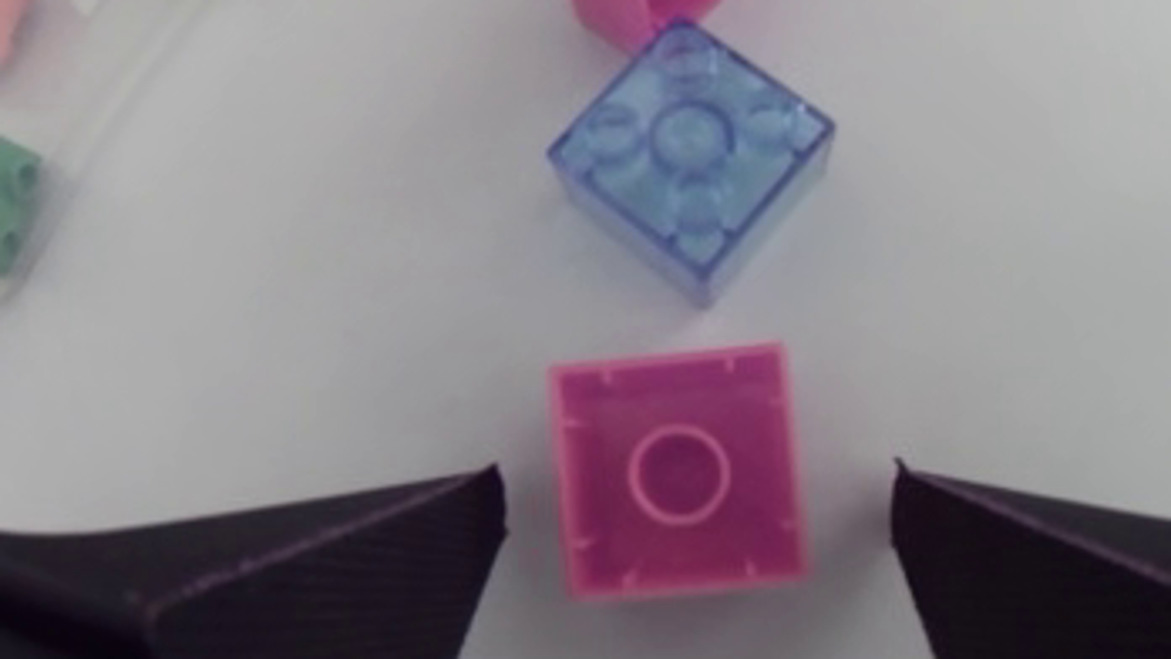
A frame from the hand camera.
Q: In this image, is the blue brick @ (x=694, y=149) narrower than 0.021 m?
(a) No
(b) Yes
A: (a)
